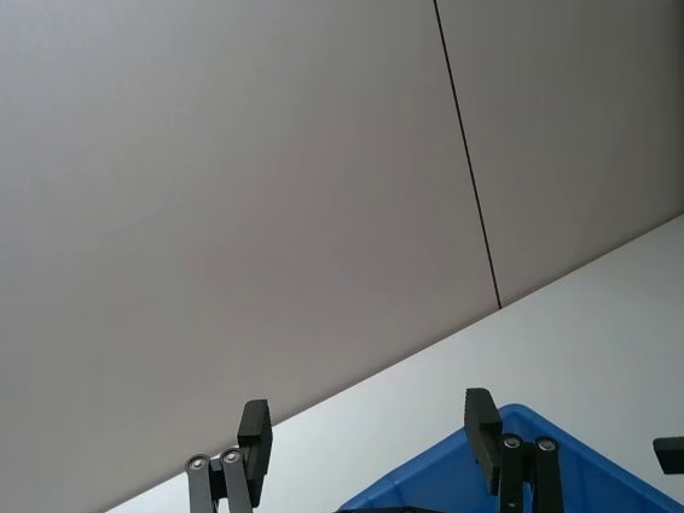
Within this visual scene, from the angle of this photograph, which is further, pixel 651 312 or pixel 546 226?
pixel 546 226

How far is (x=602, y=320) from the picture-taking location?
583 mm

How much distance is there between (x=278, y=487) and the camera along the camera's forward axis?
0.477 m

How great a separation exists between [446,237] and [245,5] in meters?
0.363

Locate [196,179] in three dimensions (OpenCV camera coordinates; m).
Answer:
(-0.152, -0.081, 0.494)

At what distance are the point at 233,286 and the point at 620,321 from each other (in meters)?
0.461

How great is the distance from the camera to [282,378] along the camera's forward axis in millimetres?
572

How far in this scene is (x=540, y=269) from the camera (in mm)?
701

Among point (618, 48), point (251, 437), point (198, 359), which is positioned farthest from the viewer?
point (618, 48)

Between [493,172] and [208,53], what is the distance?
386mm

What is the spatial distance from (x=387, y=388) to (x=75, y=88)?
463 mm

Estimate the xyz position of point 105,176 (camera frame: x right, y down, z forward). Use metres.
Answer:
(-0.231, -0.078, 0.461)

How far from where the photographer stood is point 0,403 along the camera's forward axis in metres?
0.456

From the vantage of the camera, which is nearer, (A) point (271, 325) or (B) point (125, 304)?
(B) point (125, 304)

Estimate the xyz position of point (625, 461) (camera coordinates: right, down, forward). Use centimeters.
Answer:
(23.4, 16.9, 39.1)

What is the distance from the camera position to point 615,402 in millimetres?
455

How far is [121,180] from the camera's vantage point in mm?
467

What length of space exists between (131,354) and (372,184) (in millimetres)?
329

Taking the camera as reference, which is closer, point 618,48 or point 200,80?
point 200,80

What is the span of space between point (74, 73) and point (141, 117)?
0.224ft

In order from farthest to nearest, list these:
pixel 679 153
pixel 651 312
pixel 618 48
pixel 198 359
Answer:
pixel 679 153
pixel 618 48
pixel 651 312
pixel 198 359

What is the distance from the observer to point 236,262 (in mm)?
525

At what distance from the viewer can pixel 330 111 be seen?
0.538m
